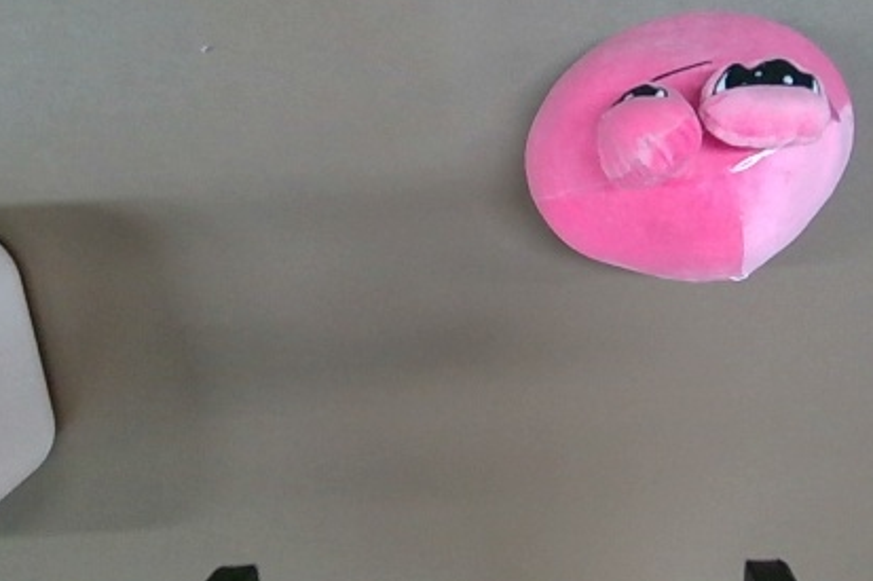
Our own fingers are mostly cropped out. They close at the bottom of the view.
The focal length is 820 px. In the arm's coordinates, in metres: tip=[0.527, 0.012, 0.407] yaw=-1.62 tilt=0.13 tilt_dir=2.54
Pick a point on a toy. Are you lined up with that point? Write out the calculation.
Toy: at (692, 142)
Where the gripper would land: (574, 250)
Gap right in the picture ≈ 0.058 m
Gap up in the picture ≈ 0.071 m
Picture right, in the arm's axes = (cos(yaw), sin(yaw)) = (cos(-1.62), sin(-1.62)) = (-0.049, -0.999)
Picture up, in the arm's axes = (-sin(yaw), cos(yaw)) = (0.999, -0.049)
Move = gap right × picture right + gap up × picture up = 0.058 × (-0.049, -0.999) + 0.071 × (0.999, -0.049) = (0.068, -0.061) m
Goal = tip + move = (0.527, 0.012) + (0.068, -0.061) = (0.595, -0.049) m
Length of the move = √(0.068² + (-0.061)²) = 0.091 m
Lined up (within 0.02 m)? 0.091 ≥ 0.02, so no
